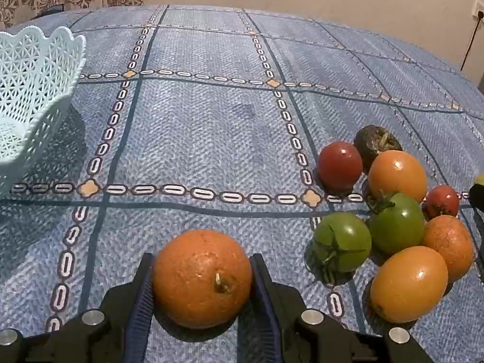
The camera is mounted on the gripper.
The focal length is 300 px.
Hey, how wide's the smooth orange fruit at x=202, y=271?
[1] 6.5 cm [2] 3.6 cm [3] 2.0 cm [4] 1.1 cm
2
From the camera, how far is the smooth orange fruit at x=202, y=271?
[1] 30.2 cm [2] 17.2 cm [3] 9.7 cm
3
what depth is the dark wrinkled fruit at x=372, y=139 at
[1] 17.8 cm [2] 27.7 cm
1
